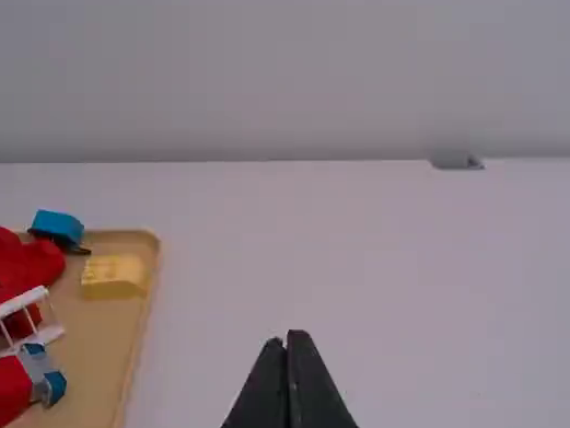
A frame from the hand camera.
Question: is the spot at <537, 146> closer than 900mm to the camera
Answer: yes

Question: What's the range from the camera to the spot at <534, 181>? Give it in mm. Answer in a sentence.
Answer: I'd say 532mm.

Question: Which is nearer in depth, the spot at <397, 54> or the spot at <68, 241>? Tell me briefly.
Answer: The spot at <68, 241>, it seems.

